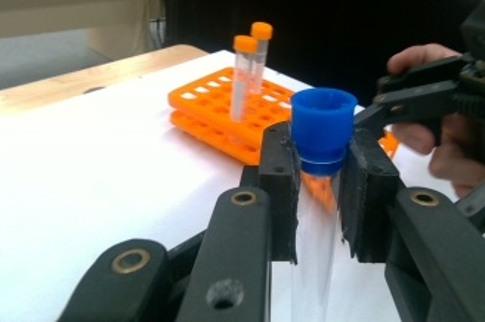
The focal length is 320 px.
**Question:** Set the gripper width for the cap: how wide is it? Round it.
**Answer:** About 0.02 metres.

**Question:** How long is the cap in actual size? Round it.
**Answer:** I'd guess 0.03 metres.

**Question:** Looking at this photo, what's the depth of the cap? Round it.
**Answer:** The cap sits about 0.09 metres away.

